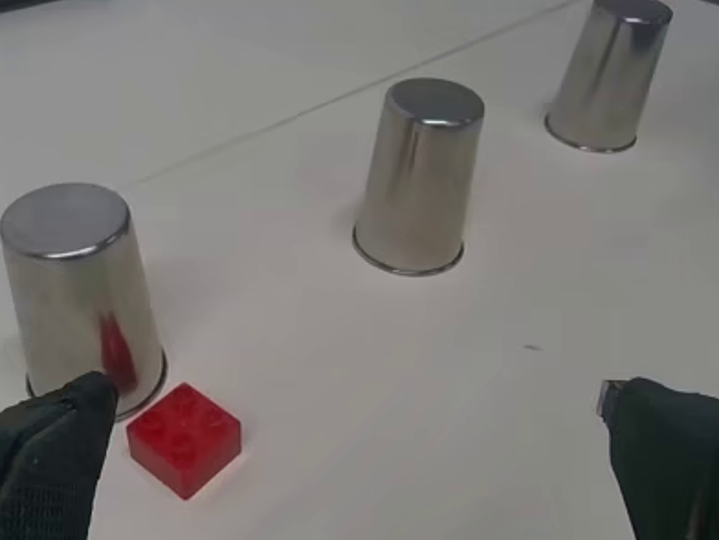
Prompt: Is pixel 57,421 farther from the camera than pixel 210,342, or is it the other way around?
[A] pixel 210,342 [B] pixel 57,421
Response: [A] pixel 210,342

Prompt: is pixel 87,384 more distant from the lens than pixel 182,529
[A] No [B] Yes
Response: [A] No

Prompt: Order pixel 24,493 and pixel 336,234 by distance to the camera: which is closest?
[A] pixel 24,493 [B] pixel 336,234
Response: [A] pixel 24,493

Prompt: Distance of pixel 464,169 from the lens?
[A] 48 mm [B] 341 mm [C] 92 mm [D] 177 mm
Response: [B] 341 mm

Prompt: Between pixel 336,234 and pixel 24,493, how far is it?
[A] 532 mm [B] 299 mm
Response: [B] 299 mm

